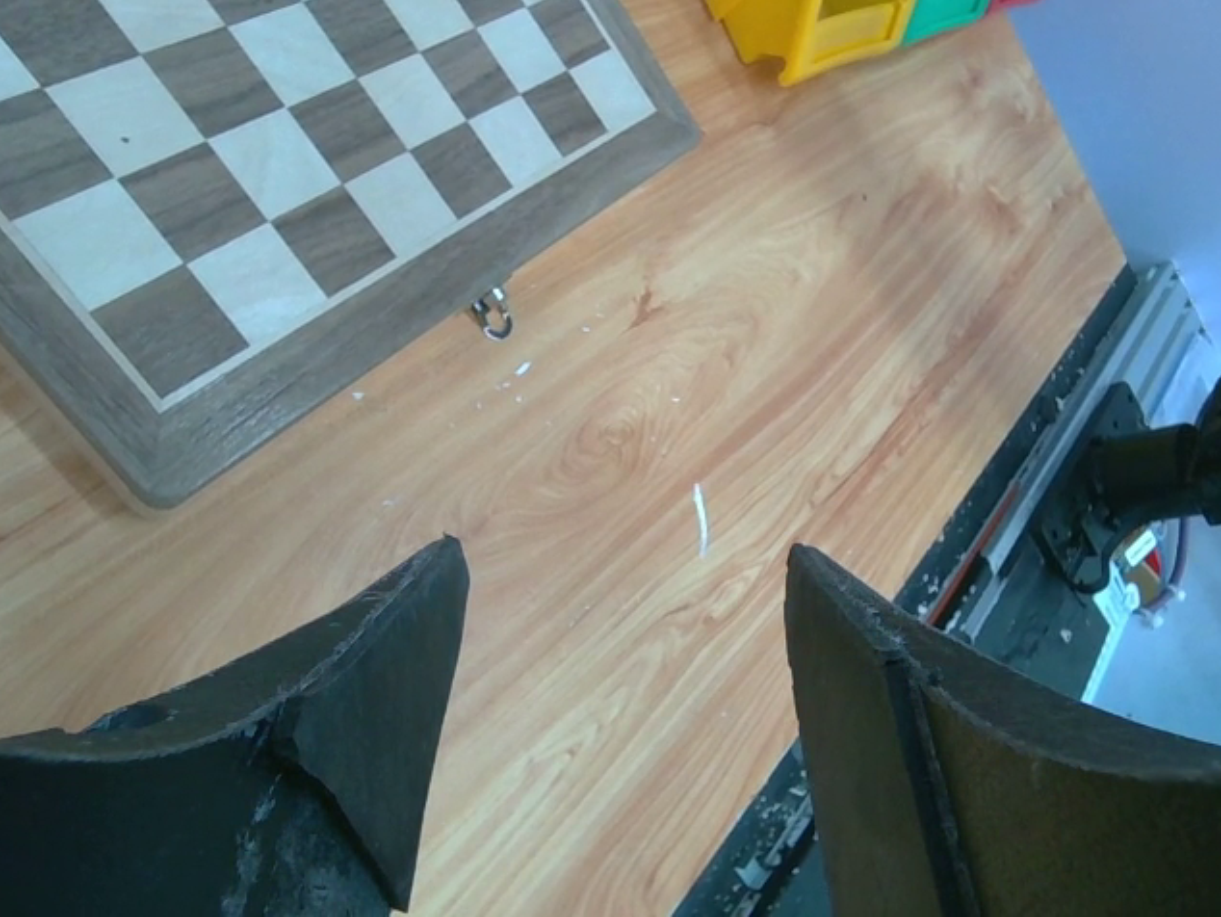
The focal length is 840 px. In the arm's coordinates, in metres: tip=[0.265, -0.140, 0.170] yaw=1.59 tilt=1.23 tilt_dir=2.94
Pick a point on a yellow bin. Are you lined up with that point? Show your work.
Yellow bin: at (815, 29)
Spot straight below the gripper: (360, 623)
Gap right in the picture ≈ 0.191 m
Gap up in the picture ≈ 0.309 m
Picture right, in the arm's axes = (cos(yaw), sin(yaw)) = (cos(1.59), sin(1.59)) = (-0.019, 1.000)
Picture up, in the arm's axes = (-sin(yaw), cos(yaw)) = (-1.000, -0.019)
Move = gap right × picture right + gap up × picture up = 0.191 × (-0.019, 1.000) + 0.309 × (-1.000, -0.019) = (-0.313, 0.185) m
New position = tip + move = (0.265, -0.140) + (-0.313, 0.185) = (-0.048, 0.045) m
Distance to move = √((-0.313)² + 0.185²) = 0.364 m
Lined up (within 0.02 m)? 0.364 ≥ 0.02, so no
